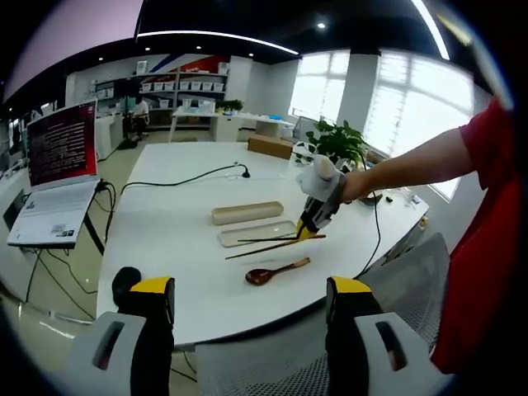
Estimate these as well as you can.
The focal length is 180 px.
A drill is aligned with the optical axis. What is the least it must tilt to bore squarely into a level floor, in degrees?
59 deg
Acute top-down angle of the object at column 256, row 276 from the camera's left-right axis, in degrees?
23 deg
